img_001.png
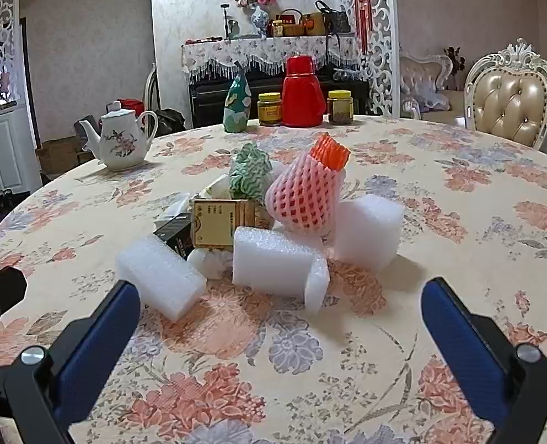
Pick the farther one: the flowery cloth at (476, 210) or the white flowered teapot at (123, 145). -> the white flowered teapot
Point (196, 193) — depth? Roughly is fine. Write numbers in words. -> sixty-two centimetres
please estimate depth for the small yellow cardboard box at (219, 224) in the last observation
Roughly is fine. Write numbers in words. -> thirty-five centimetres
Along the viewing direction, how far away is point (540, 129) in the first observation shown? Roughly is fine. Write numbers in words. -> one hundred two centimetres
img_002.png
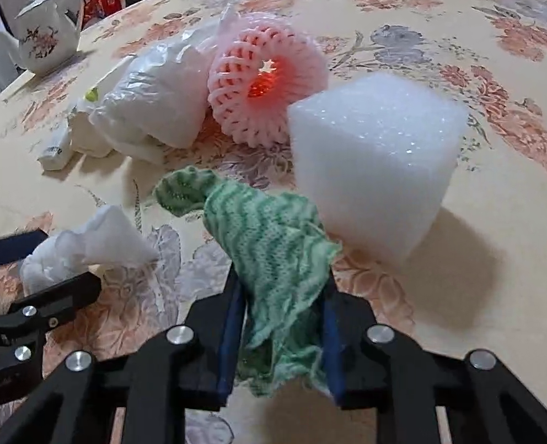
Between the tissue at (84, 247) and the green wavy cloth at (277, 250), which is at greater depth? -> the tissue
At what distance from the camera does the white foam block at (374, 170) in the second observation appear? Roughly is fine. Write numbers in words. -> twelve centimetres
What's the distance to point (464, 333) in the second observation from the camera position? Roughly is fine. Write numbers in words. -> twelve centimetres
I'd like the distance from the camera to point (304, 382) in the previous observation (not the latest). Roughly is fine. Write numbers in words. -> twenty-four centimetres
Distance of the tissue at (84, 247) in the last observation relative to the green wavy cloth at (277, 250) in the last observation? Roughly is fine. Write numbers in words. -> eleven centimetres
